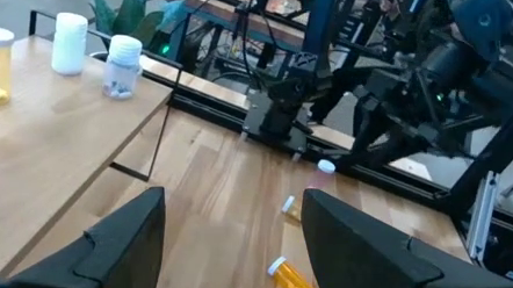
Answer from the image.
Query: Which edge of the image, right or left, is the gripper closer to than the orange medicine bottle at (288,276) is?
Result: left
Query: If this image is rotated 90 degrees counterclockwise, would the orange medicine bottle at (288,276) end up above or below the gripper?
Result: above
